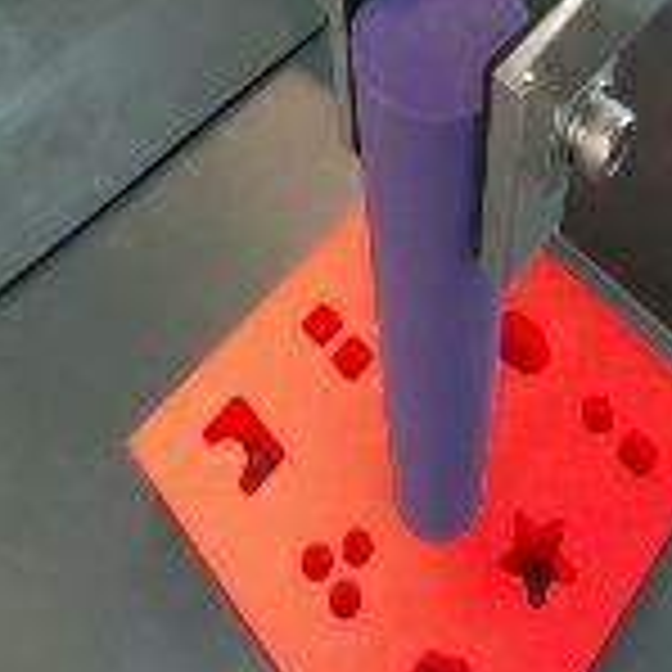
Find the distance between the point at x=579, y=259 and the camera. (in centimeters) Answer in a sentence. The camera is separated from the point at x=579, y=259 by 46.1 cm.
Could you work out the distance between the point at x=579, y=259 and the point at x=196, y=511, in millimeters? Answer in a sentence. The point at x=579, y=259 and the point at x=196, y=511 are 275 mm apart.
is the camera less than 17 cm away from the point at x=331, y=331 No
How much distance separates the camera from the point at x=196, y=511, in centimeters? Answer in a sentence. In camera coordinates, the point at x=196, y=511 has a depth of 35.9 cm.
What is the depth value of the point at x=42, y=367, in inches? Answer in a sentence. The estimated depth of the point at x=42, y=367 from the camera is 18.2 in.
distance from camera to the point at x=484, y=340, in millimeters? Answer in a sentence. From the lens, the point at x=484, y=340 is about 158 mm away.
